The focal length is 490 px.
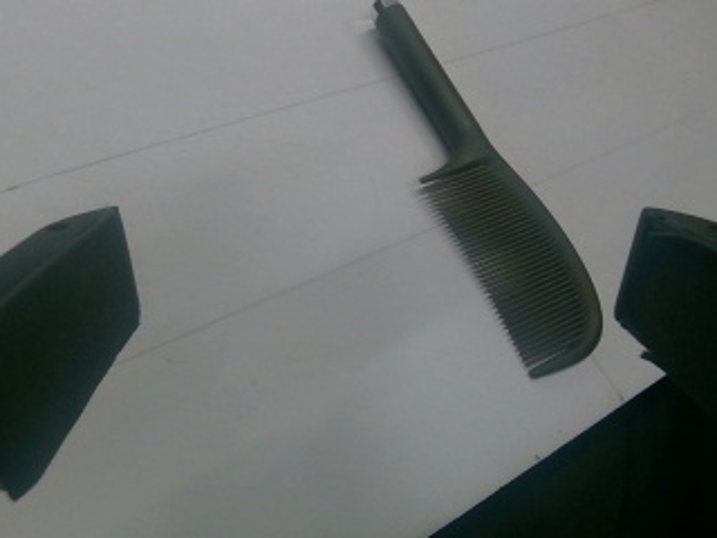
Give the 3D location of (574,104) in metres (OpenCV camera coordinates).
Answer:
(0.127, -0.097, 0.289)

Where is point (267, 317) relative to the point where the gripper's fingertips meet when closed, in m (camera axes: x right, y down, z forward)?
(-0.039, 0.024, 0.093)

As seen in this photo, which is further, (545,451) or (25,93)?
(25,93)

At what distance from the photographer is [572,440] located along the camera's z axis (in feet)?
0.664

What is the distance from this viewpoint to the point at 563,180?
262 millimetres

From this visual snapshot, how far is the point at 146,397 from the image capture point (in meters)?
0.179

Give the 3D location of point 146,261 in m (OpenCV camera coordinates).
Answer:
(-0.089, -0.003, 0.201)

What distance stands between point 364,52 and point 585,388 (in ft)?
0.690

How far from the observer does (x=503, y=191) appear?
0.247 m

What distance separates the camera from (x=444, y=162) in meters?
0.253

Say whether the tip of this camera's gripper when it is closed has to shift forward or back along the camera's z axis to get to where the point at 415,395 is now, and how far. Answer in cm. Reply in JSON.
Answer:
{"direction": "forward", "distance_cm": 9.0}

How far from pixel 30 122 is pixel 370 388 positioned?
0.647ft

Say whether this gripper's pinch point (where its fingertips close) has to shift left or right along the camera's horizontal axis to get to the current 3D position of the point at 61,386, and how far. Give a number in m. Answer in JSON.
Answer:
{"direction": "left", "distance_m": 0.044}

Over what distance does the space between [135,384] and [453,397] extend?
0.409 ft

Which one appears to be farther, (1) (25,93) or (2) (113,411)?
(1) (25,93)

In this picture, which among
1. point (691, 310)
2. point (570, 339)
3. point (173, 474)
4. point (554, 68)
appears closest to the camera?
point (691, 310)

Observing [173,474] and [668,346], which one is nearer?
[668,346]

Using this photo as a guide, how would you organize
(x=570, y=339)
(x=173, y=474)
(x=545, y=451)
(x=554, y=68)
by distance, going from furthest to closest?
(x=554, y=68)
(x=570, y=339)
(x=545, y=451)
(x=173, y=474)

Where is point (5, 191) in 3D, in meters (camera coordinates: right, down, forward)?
(-0.152, -0.033, 0.203)

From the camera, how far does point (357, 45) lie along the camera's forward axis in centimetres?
28.0

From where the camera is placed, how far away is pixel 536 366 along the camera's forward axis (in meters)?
0.212

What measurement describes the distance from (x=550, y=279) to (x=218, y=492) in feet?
0.556

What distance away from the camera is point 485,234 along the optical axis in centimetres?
23.7

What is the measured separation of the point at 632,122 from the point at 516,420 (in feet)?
0.655

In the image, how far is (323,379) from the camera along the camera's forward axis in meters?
0.194

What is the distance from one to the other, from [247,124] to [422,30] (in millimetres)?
130

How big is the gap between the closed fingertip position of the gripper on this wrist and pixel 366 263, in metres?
0.112
